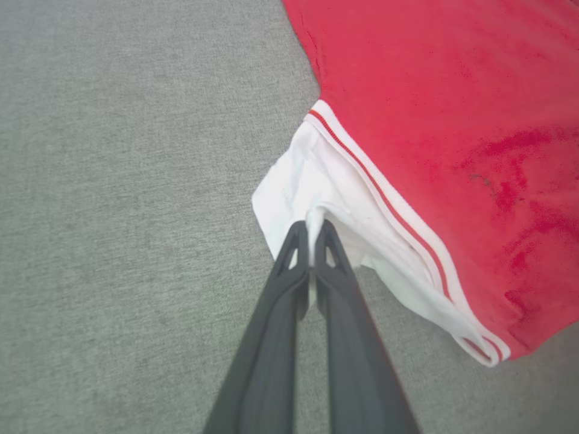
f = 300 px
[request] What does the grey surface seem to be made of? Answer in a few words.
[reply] Woven fabric
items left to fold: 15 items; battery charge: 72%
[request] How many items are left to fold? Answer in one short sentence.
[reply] There are 15 items left to fold.
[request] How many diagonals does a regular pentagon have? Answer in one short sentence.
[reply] A regular pentagon has five diagonals.
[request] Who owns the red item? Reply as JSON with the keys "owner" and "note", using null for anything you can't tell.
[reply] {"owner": null, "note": "The photo doesn't show who owns it."}
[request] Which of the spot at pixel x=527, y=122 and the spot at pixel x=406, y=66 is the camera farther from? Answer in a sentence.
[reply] I'd go with the spot at pixel x=406, y=66.
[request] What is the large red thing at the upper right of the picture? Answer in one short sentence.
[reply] It looks like a piece of clothing with a striped white trim.
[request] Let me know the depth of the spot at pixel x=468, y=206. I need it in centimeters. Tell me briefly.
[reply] Close to 16 cm.
